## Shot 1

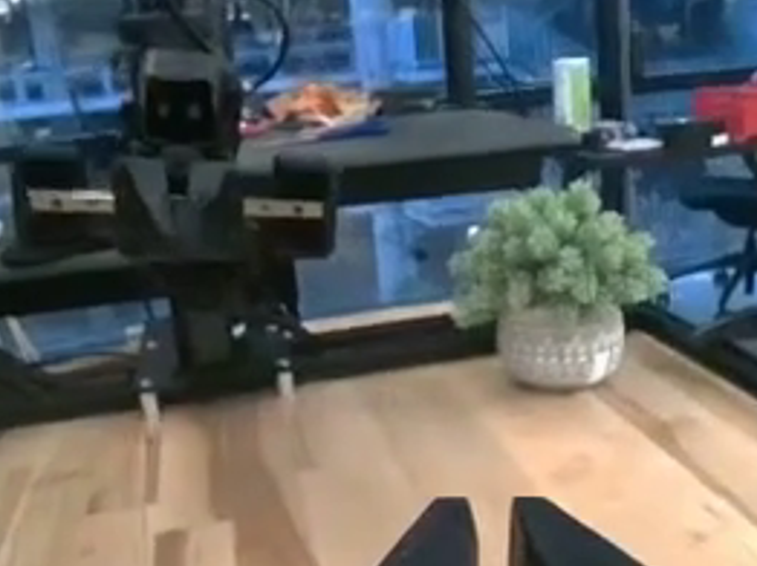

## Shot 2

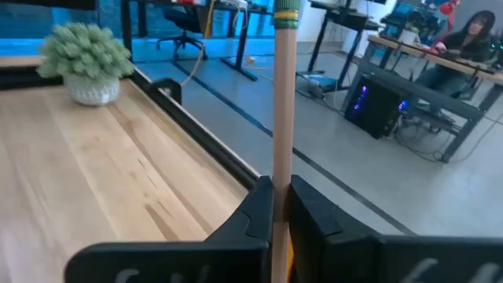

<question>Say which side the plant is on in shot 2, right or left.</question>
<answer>Left</answer>
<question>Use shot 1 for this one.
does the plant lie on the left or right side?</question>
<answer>Right</answer>
